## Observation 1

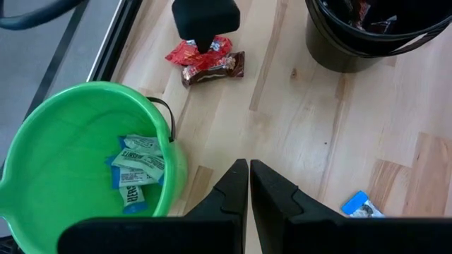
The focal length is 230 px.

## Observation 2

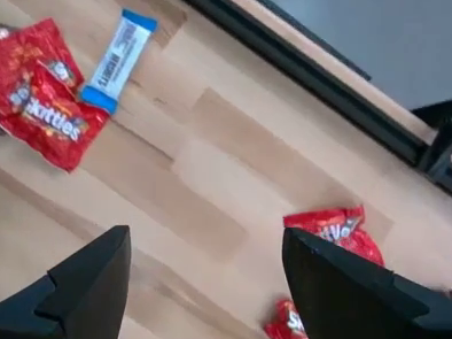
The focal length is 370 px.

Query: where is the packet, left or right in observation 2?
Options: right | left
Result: left
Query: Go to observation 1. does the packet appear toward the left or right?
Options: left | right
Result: left
